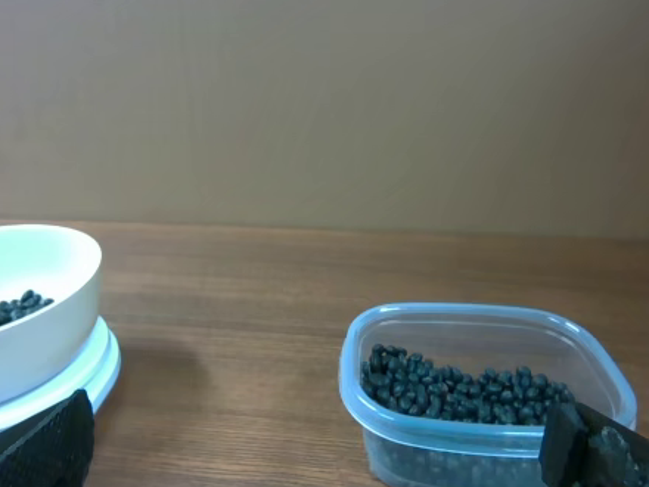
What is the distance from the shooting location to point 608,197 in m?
0.586

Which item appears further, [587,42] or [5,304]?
[587,42]

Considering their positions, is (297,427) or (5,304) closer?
(297,427)

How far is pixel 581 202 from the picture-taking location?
1.946 ft

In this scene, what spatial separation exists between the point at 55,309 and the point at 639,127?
61.1 centimetres

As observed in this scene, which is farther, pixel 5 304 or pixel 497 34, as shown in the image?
pixel 497 34

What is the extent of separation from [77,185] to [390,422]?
56.6cm

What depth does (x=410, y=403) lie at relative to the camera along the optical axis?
0.930 ft

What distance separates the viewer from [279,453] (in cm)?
31.1

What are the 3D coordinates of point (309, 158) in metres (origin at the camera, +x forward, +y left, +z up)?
(0.597, 0.019, 0.105)

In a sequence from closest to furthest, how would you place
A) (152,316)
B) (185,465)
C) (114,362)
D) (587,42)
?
(185,465) → (114,362) → (152,316) → (587,42)

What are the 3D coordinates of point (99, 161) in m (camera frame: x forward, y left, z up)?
(0.622, 0.293, 0.106)

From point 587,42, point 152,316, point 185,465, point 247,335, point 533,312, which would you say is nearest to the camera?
point 185,465

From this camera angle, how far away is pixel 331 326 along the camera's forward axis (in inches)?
17.29

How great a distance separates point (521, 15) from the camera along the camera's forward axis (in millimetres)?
508

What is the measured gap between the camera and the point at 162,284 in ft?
1.666

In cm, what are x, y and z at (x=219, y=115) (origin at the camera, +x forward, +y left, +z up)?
(58.3, 12.8, 15.5)

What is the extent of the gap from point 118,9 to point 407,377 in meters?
0.509

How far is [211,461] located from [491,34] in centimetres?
49.4

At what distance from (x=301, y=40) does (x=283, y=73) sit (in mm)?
41

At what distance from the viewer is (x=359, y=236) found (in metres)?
0.612

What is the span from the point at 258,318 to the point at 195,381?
0.313 feet

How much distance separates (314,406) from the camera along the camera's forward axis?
13.73 inches
